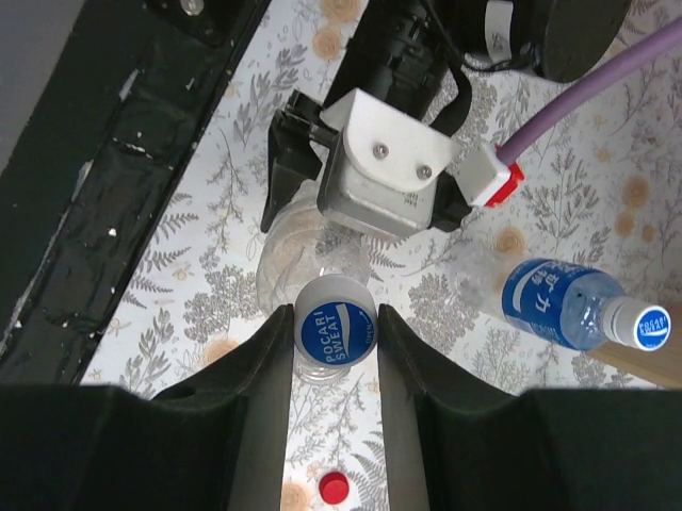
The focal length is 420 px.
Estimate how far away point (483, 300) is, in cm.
40.5
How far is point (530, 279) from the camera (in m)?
0.333
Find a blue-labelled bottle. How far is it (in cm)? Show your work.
Position in the image: (573, 306)
Edges: (551, 339), (571, 263)
Size in pixels = sqrt((571 - 551)^2 + (339 - 263)^2) = 79 px
Real size ≈ 5.9 cm
Depth = focal length * real size / size in pixels = 420 * 5.9 / 79 = 31.4 cm
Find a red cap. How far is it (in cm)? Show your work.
Position in the image: (335, 489)
Edges: (319, 488), (348, 488)
Size in pixels = 348 - 319 = 29 px
Real size ≈ 3.2 cm
Depth = focal length * real size / size in pixels = 420 * 3.2 / 29 = 46.3 cm
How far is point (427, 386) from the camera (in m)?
0.079
